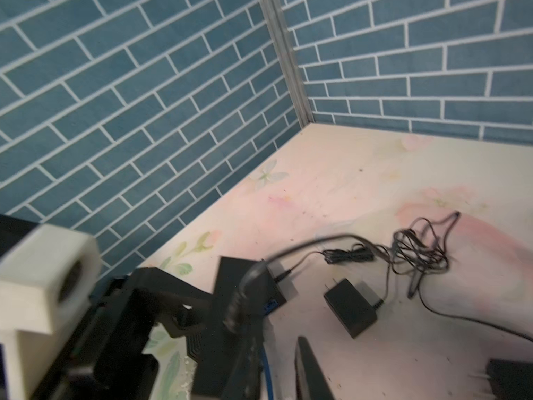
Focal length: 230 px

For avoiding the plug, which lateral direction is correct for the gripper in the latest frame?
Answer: Left.
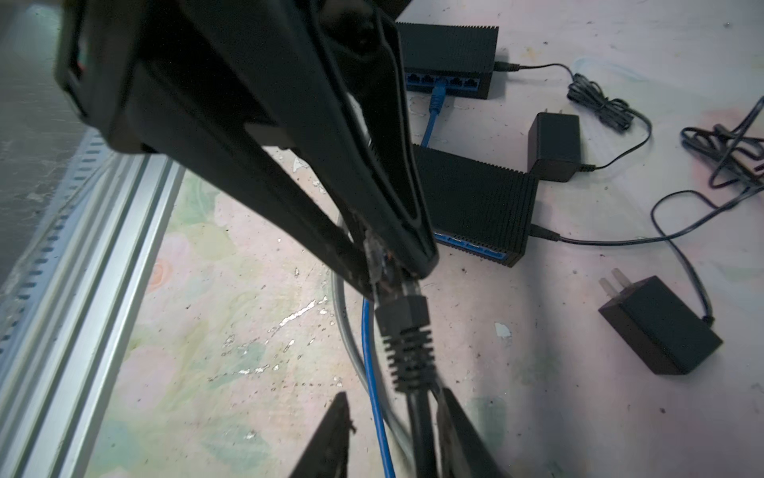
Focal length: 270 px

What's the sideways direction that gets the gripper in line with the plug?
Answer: Right.
